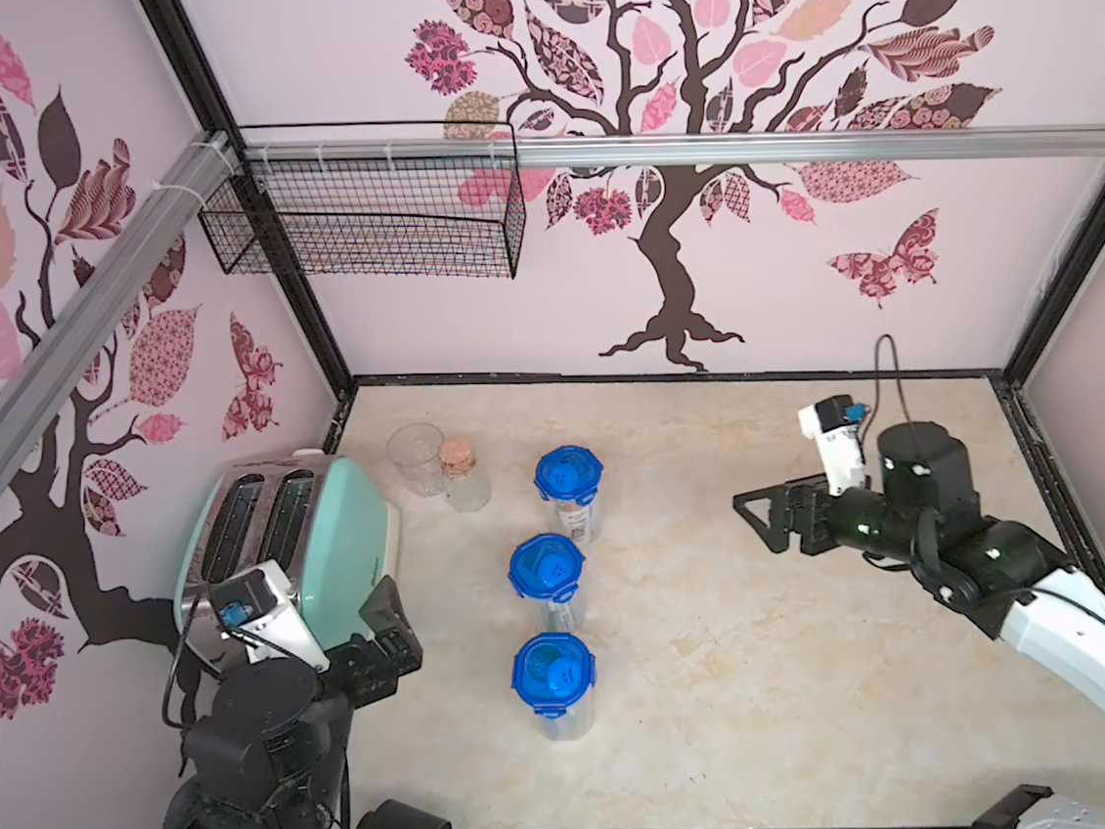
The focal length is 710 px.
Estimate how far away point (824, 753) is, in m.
0.84
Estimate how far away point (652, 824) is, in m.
0.79
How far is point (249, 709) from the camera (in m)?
0.42
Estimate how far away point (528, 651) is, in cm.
77.3
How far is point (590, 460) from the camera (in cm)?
94.5
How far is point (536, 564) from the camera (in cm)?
84.8
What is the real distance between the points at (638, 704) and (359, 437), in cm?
63.3
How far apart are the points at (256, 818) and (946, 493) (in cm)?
52.4
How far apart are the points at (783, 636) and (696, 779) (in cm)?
21.4
